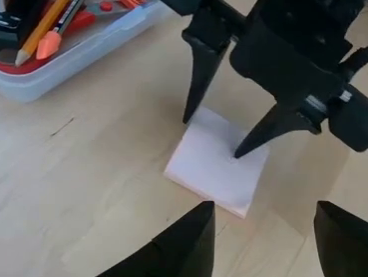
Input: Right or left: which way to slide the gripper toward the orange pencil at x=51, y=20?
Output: Left.
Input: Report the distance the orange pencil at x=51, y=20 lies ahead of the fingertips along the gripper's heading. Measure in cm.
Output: 17.3 cm.
